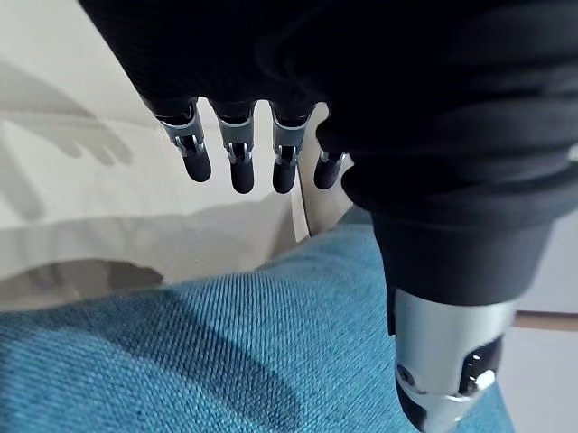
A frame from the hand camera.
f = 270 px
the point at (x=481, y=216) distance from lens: 57 mm.
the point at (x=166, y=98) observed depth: 92 mm.
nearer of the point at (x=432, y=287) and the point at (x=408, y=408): The point at (x=432, y=287).
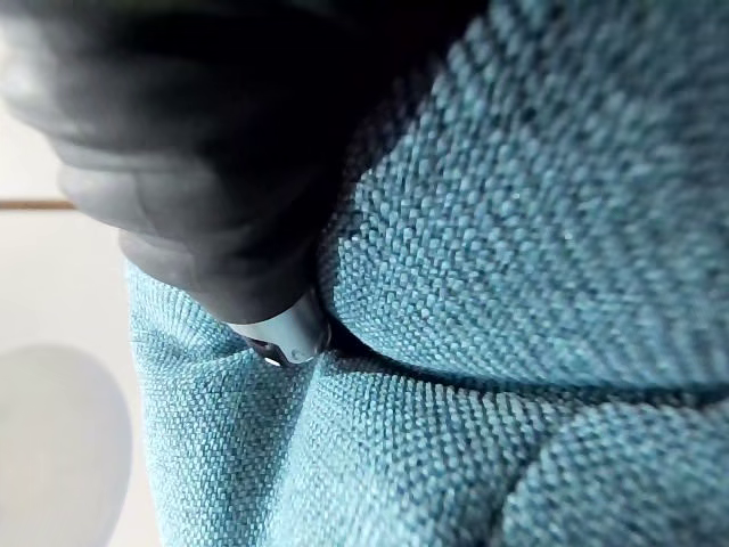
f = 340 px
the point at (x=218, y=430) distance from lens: 80 mm.
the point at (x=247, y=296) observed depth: 56 mm.
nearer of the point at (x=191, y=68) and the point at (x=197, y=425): The point at (x=191, y=68).
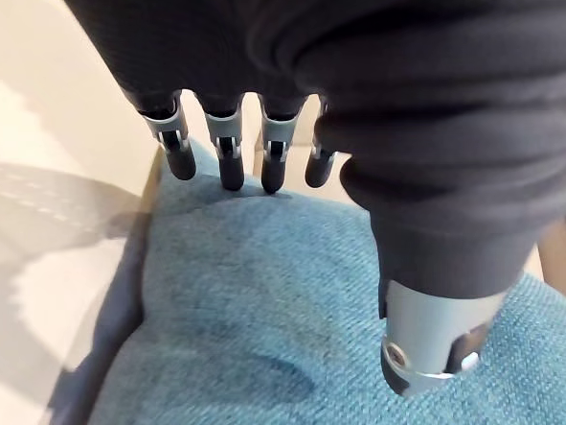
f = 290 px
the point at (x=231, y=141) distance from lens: 147 mm.
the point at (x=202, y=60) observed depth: 85 mm.
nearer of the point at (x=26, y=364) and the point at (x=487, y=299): The point at (x=487, y=299).
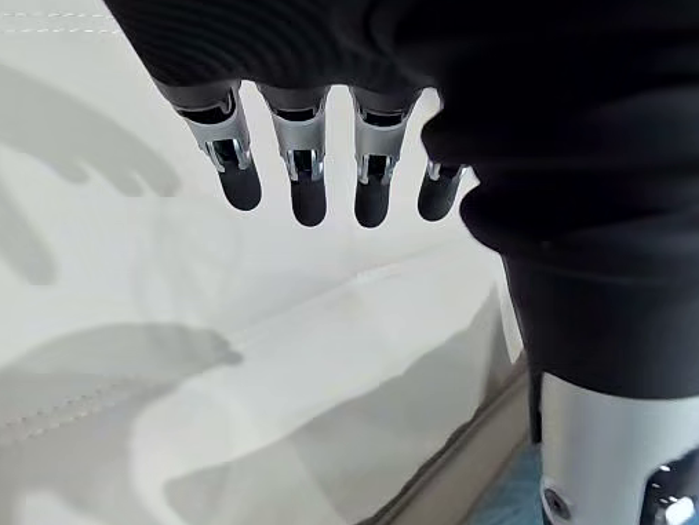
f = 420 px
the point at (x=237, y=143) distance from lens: 143 mm.
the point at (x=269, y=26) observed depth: 76 mm.
